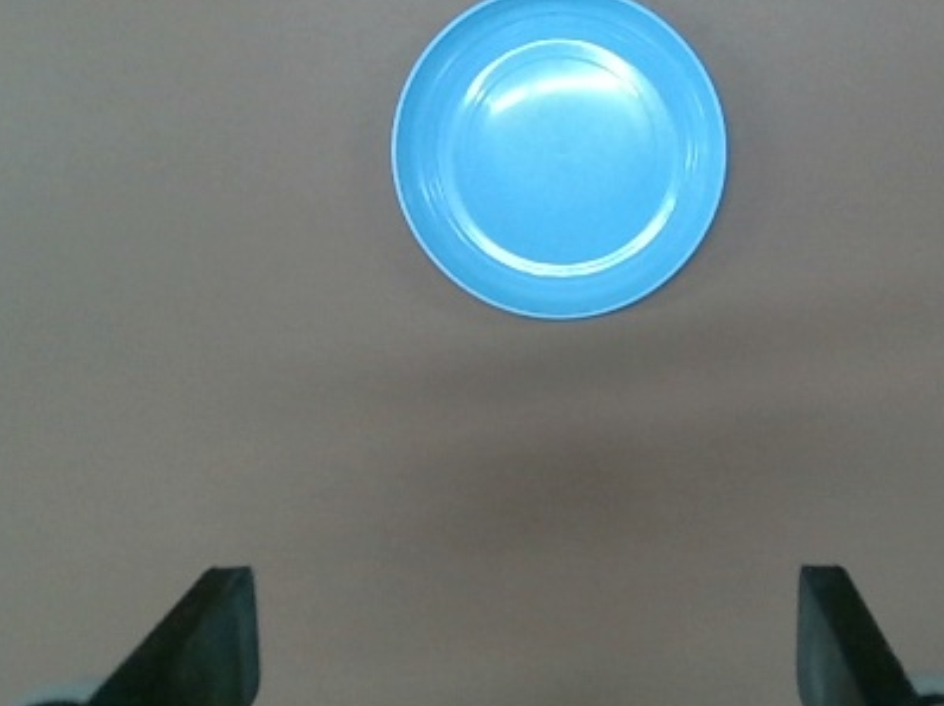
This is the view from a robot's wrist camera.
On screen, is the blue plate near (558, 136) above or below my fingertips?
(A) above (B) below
(A)
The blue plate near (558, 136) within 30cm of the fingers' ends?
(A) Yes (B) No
(B)
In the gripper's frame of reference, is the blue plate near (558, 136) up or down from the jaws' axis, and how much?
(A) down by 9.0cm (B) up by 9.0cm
(B)
